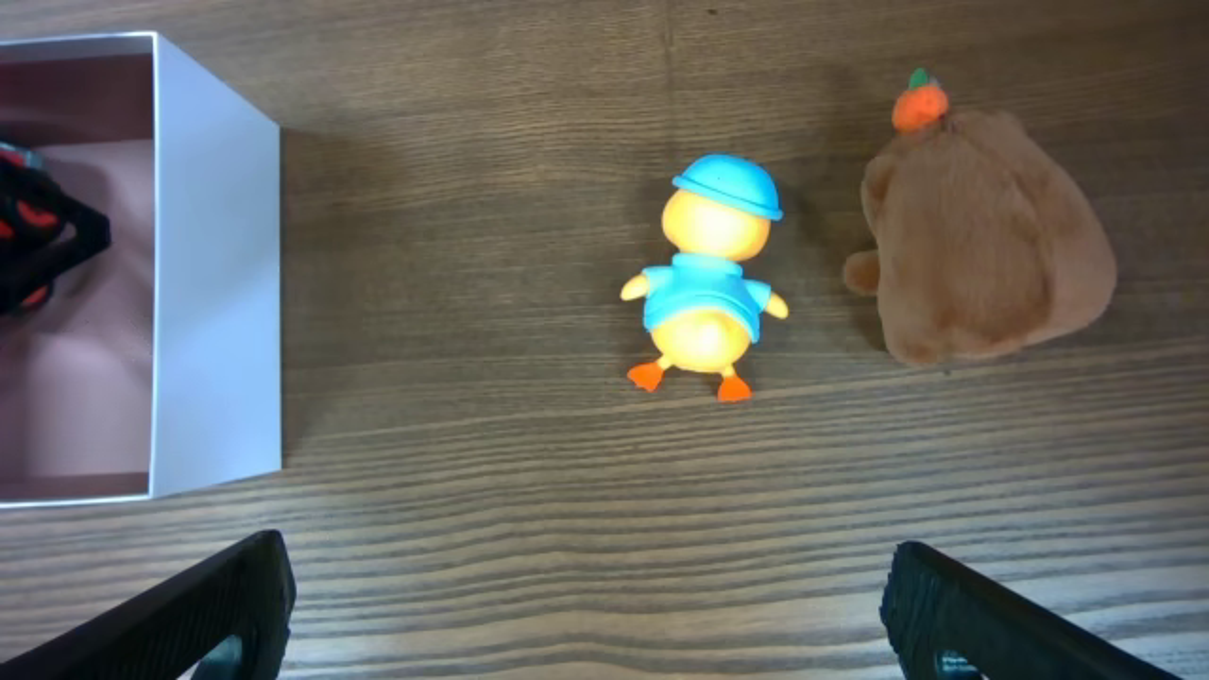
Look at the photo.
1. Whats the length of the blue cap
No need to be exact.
It comes to about 0.04 m.
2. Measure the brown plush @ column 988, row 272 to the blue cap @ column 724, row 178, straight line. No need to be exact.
Close to 0.11 m.
